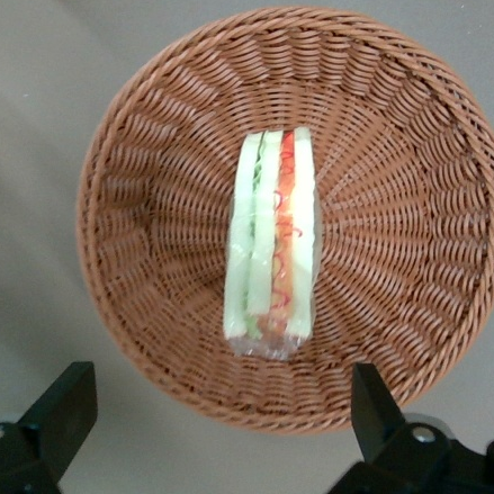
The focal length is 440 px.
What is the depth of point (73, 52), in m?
0.334
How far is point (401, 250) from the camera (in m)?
0.329
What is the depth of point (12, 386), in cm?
38.4
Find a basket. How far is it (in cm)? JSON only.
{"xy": [415, 192], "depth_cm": 32.4}
